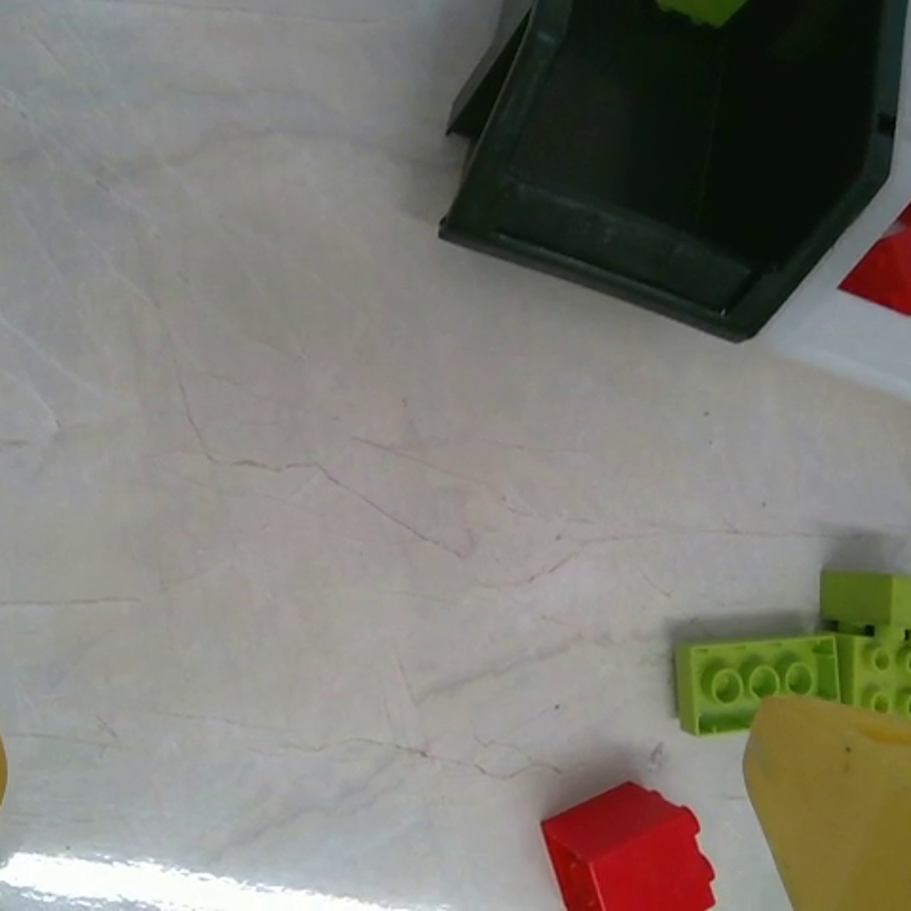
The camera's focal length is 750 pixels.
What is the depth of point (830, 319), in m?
0.257
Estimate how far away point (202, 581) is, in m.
0.237
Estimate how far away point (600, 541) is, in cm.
27.3
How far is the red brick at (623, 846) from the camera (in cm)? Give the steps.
Physical span ≈ 4.9 cm
Edges: (545, 846), (699, 846)
Span in pixels = 699 − 545 = 154 px
Depth = focal length × physical span ÷ span in pixels = 750 × 4.9 ÷ 154 = 23.9 cm
